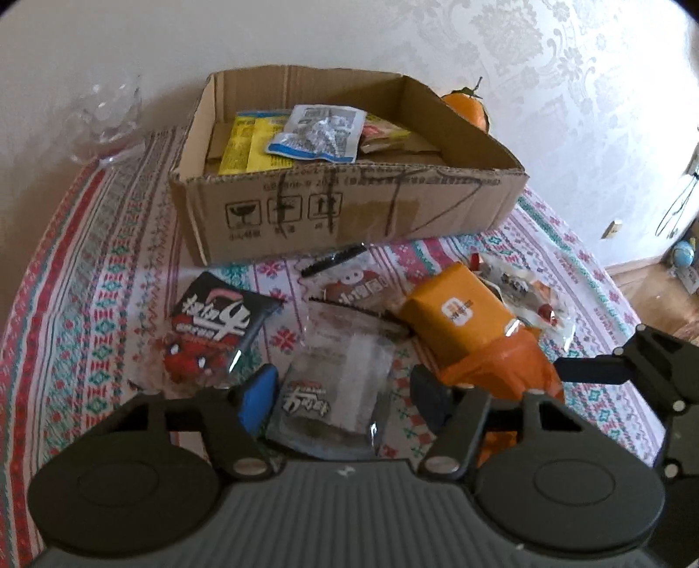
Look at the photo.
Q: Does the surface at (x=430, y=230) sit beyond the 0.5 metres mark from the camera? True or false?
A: False.
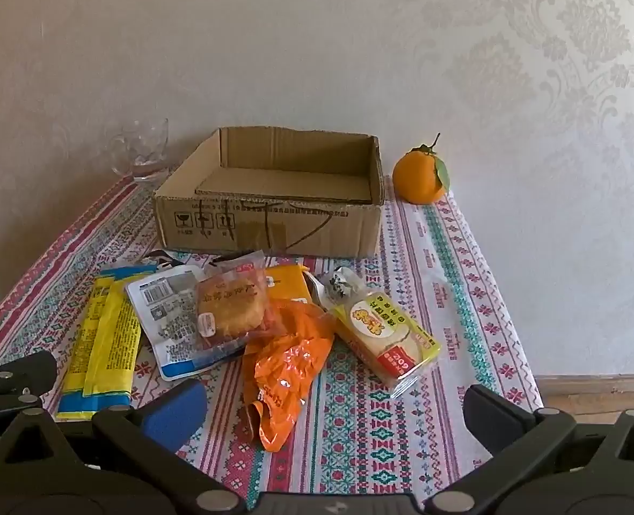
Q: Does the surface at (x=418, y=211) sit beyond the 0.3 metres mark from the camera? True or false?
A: True.
